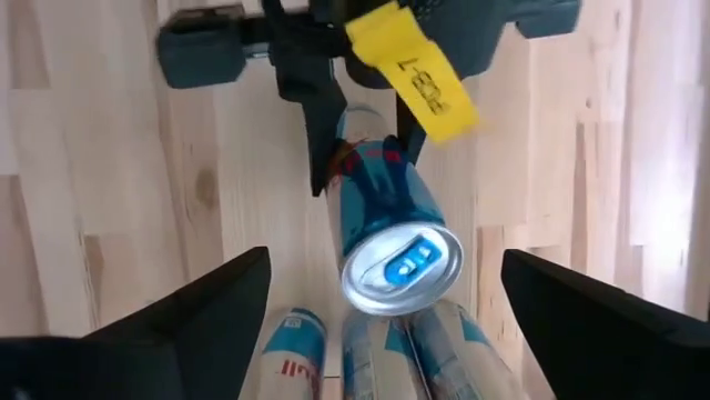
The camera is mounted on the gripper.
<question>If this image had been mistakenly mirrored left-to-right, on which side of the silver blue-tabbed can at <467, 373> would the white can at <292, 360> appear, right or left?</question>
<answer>right</answer>
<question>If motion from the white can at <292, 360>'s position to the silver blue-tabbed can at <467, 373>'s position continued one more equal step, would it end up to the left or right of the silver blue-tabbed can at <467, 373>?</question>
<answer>right</answer>
